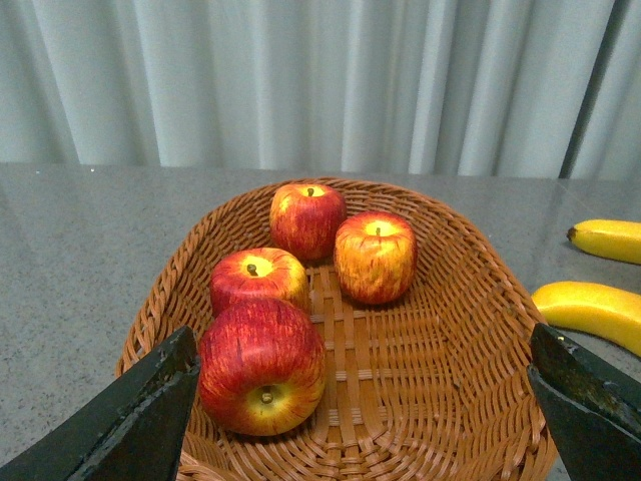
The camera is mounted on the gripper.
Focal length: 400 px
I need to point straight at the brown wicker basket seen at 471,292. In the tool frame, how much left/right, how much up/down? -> Right 10.2 cm; down 10.5 cm.
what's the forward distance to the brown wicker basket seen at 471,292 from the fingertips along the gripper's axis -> About 15.8 cm.
